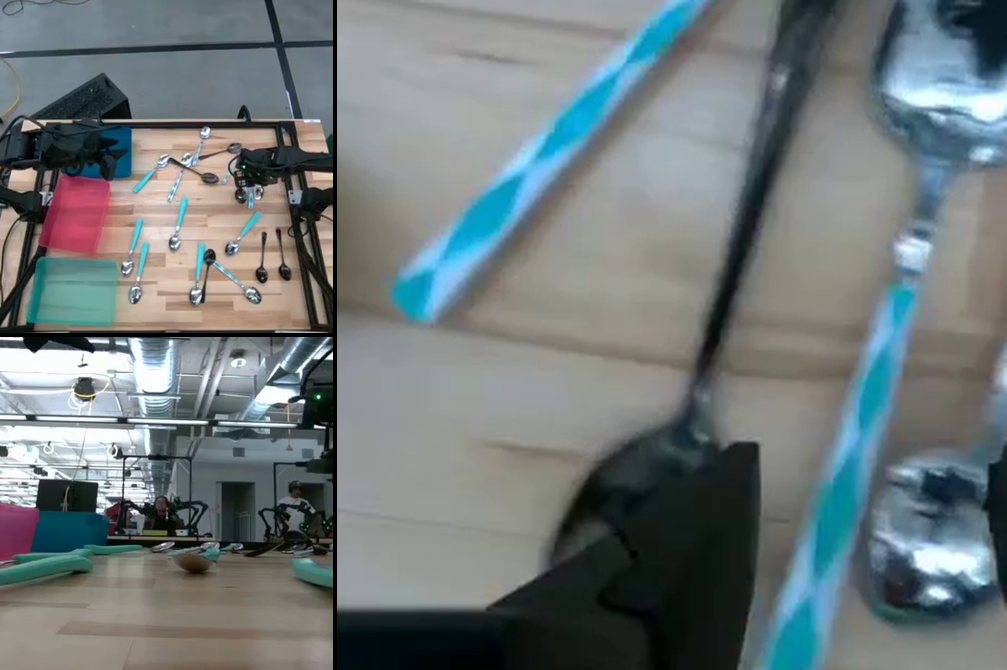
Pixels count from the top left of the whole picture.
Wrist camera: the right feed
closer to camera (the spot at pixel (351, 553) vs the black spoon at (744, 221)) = the black spoon at (744, 221)
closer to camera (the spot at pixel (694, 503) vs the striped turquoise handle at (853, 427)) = the spot at pixel (694, 503)
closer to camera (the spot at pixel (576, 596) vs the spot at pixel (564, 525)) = the spot at pixel (576, 596)
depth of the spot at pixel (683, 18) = 6.1 in
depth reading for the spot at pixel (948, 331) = 5.9 in
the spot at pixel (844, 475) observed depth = 6.1 in
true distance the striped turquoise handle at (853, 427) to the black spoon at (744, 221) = 2.1 in
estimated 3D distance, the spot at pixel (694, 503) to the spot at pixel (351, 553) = 5.2 in
